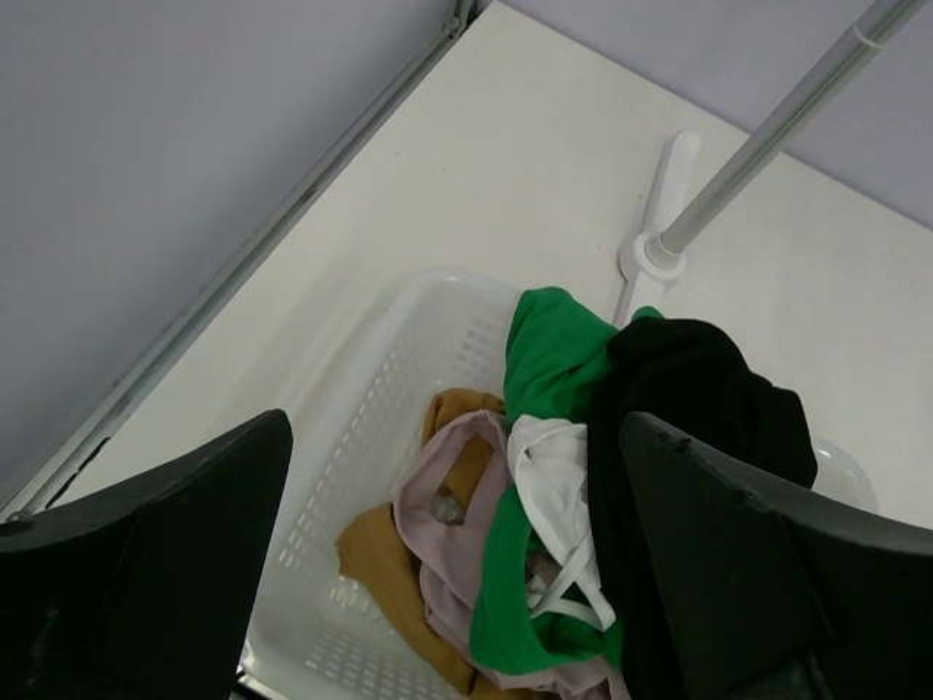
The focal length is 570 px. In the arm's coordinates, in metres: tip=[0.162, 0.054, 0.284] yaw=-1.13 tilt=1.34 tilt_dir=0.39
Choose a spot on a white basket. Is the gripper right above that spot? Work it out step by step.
White basket: pixel (318, 640)
Where the gripper would land: (386, 555)
Error right in the image ≈ -0.036 m
Error up in the image ≈ -0.050 m
Image right, in the arm's axes = (cos(yaw), sin(yaw)) = (cos(-1.13), sin(-1.13)) = (0.427, -0.904)
Image up, in the arm's axes = (-sin(yaw), cos(yaw)) = (0.904, 0.427)
Move = error right * image right + error up * image up = -0.036 * (0.427, -0.904) + (-0.050) * (0.904, 0.427) = (-0.061, 0.011) m
New position = tip + move = (0.162, 0.054) + (-0.061, 0.011) = (0.101, 0.065) m
Length of the move = sqrt((-0.061)^2 + 0.011^2) = 0.062 m
Lined up (within 0.02 m)? 0.062 >= 0.02, so no
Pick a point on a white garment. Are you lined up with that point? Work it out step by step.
White garment: pixel (545, 448)
Where the gripper would land: (386, 555)
Error right in the image ≈ 0.082 m
Error up in the image ≈ 0.051 m
Image right, in the arm's axes = (cos(yaw), sin(yaw)) = (cos(-1.13), sin(-1.13)) = (0.427, -0.904)
Image up, in the arm's axes = (-sin(yaw), cos(yaw)) = (0.904, 0.427)
Move = error right * image right + error up * image up = 0.082 * (0.427, -0.904) + 0.051 * (0.904, 0.427) = (0.081, -0.052) m
New position = tip + move = (0.162, 0.054) + (0.081, -0.052) = (0.243, 0.002) m
Length of the move = sqrt(0.081^2 + (-0.052)^2) = 0.096 m
Lined up (within 0.02 m)? 0.096 >= 0.02, so no
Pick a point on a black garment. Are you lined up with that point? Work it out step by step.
Black garment: pixel (681, 372)
Where the gripper would land: (386, 555)
Error right in the image ≈ 0.155 m
Error up in the image ≈ 0.092 m
Image right, in the arm's axes = (cos(yaw), sin(yaw)) = (cos(-1.13), sin(-1.13)) = (0.427, -0.904)
Image up, in the arm's axes = (-sin(yaw), cos(yaw)) = (0.904, 0.427)
Move = error right * image right + error up * image up = 0.155 * (0.427, -0.904) + 0.092 * (0.904, 0.427) = (0.149, -0.101) m
New position = tip + move = (0.162, 0.054) + (0.149, -0.101) = (0.311, -0.047) m
Length of the move = sqrt(0.149^2 + (-0.101)^2) = 0.180 m
Lined up (within 0.02 m)? 0.180 >= 0.02, so no
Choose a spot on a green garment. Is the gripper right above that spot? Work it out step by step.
Green garment: pixel (556, 346)
Where the gripper would land: (386, 555)
Error right in the image ≈ 0.092 m
Error up in the image ≈ 0.120 m
Image right, in the arm's axes = (cos(yaw), sin(yaw)) = (cos(-1.13), sin(-1.13)) = (0.427, -0.904)
Image up, in the arm's axes = (-sin(yaw), cos(yaw)) = (0.904, 0.427)
Move = error right * image right + error up * image up = 0.092 * (0.427, -0.904) + 0.120 * (0.904, 0.427) = (0.148, -0.032) m
New position = tip + move = (0.162, 0.054) + (0.148, -0.032) = (0.310, 0.022) m
Length of the move = sqrt(0.148^2 + (-0.032)^2) = 0.151 m
Lined up (within 0.02 m)? 0.151 >= 0.02, so no
